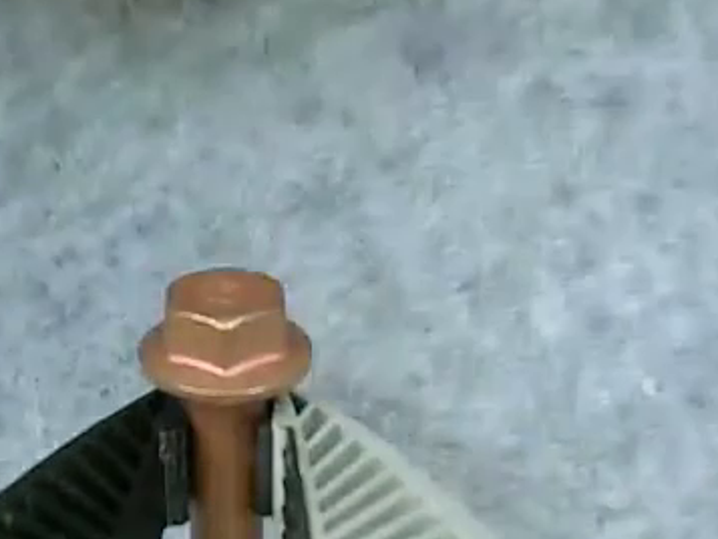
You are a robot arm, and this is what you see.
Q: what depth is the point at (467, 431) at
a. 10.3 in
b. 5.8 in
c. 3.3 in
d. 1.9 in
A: b
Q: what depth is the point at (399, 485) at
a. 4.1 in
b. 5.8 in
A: a
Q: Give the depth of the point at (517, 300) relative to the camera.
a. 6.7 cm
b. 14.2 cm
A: b
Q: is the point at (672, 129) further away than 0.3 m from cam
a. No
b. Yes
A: a
